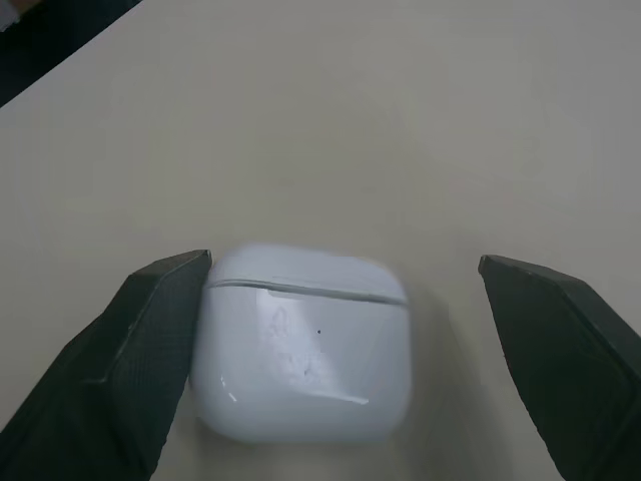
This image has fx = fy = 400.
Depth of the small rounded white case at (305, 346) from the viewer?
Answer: roughly 0.08 m
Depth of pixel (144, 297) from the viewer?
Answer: roughly 0.07 m
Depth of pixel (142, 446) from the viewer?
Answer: roughly 0.06 m
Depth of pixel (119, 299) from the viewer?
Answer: roughly 0.06 m
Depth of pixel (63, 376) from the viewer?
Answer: roughly 0.05 m
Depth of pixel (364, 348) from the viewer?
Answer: roughly 0.08 m
